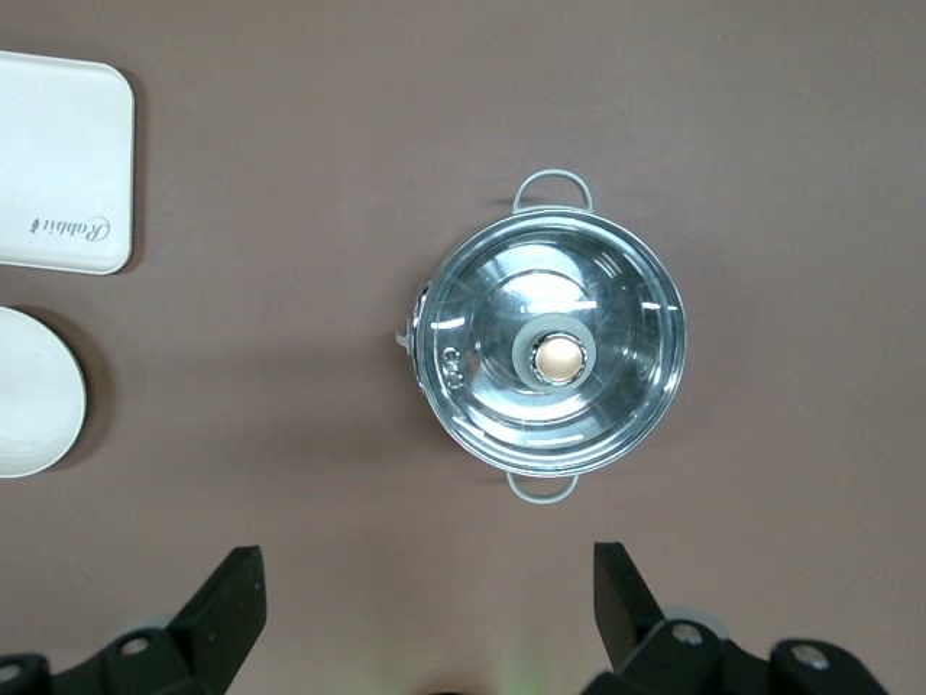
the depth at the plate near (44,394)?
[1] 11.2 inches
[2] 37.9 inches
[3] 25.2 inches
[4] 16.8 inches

3

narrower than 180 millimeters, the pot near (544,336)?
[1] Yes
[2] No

2

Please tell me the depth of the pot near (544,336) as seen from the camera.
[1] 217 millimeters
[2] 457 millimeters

2

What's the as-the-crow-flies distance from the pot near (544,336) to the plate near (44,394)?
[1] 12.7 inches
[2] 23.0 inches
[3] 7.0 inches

2

